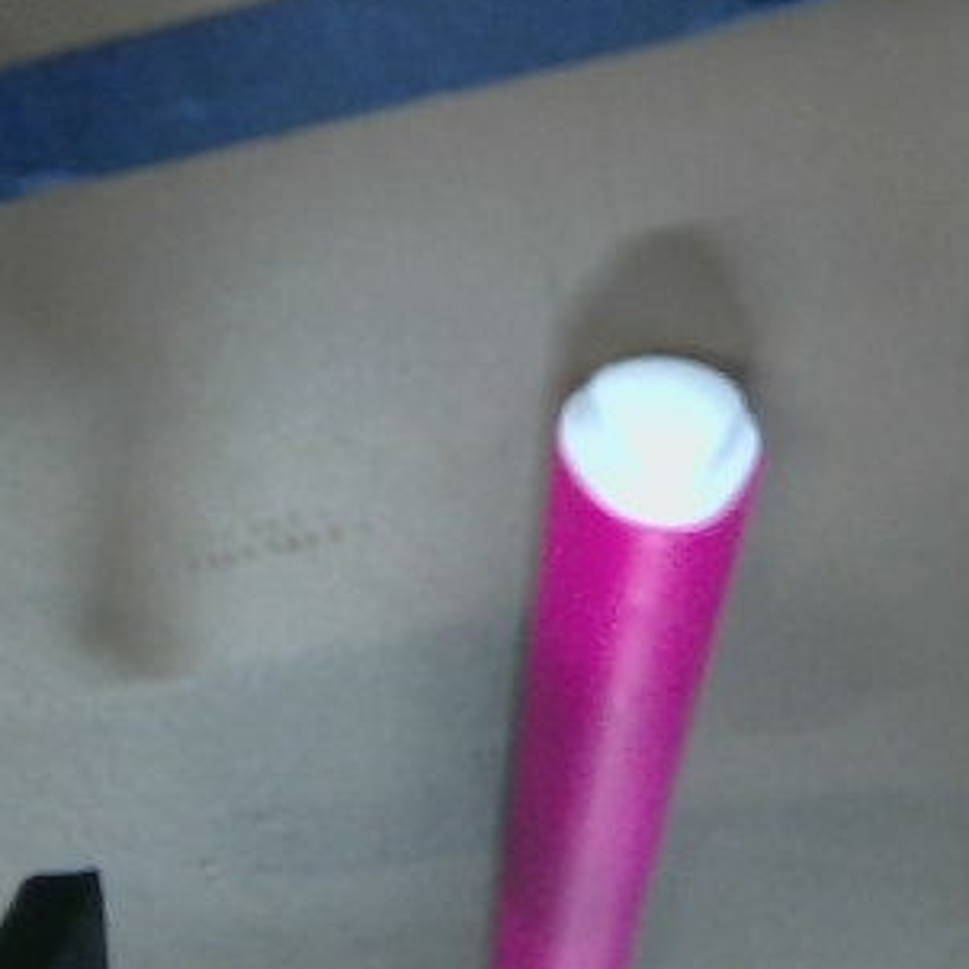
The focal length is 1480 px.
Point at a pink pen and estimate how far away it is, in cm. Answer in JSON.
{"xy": [652, 476], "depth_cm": 10.9}
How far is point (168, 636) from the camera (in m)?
0.138
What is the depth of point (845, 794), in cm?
15.6
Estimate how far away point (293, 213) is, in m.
0.107
